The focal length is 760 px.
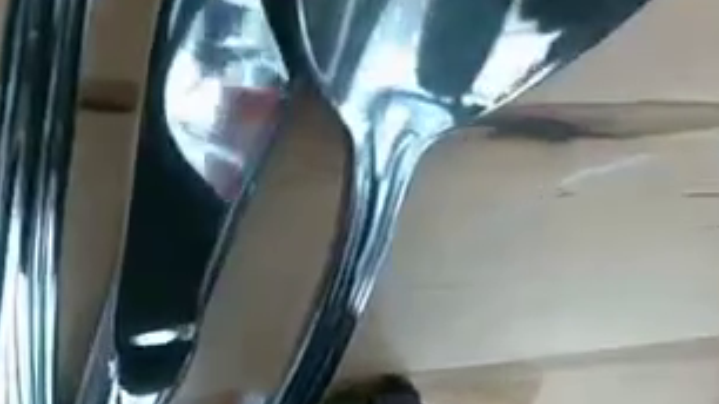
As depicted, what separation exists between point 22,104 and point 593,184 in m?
0.068

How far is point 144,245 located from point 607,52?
5.4 centimetres

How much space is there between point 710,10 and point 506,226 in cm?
3.2

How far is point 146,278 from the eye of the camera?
7.8 cm

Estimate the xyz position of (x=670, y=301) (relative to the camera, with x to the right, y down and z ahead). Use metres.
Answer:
(0.046, 0.015, 0.119)

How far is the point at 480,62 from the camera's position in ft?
0.260

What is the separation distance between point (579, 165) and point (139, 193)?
0.053 meters

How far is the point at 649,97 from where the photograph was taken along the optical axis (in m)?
0.094

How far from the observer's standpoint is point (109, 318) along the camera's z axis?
0.258 feet

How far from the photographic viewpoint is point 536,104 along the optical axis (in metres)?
0.088

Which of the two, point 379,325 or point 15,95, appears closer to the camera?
point 15,95

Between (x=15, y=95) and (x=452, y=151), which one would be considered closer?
(x=15, y=95)

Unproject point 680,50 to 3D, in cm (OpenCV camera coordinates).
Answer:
(3.6, -1.7, 9.2)

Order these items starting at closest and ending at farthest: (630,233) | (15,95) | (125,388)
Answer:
(15,95) < (125,388) < (630,233)

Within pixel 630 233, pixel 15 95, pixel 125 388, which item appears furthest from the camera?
pixel 630 233

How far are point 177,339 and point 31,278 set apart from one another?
18 millimetres

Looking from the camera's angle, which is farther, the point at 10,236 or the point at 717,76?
the point at 717,76

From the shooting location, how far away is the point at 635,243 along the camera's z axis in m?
0.108

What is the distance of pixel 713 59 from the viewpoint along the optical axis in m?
0.095

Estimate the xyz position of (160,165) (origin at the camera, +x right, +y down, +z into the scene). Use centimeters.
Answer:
(-1.9, -0.3, 7.2)

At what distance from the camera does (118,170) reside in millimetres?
71

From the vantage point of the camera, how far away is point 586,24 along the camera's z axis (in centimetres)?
8.2
